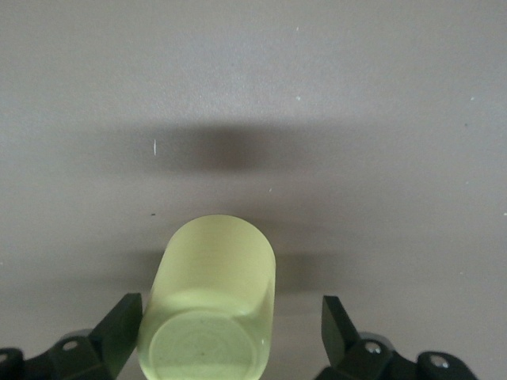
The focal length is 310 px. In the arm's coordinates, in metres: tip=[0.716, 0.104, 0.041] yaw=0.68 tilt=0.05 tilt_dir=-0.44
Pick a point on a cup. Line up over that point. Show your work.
Cup: at (214, 293)
Where the gripper would land: (235, 302)
Gap right in the picture ≈ -0.007 m
Gap up in the picture ≈ 0.021 m
Picture right, in the arm's axes = (cos(yaw), sin(yaw)) = (cos(0.68), sin(0.68)) = (0.778, 0.629)
Picture up, in the arm's axes = (-sin(yaw), cos(yaw)) = (-0.629, 0.778)
Move = gap right · picture right + gap up · picture up = -0.007 · (0.778, 0.629) + 0.021 · (-0.629, 0.778) = (-0.019, 0.012) m
Target = tip + move = (0.716, 0.104) + (-0.019, 0.012) = (0.697, 0.116) m
Distance to move = √((-0.019)² + 0.012²) = 0.022 m
Lined up to begin with (within 0.02 m)? 0.022 ≥ 0.02, so no
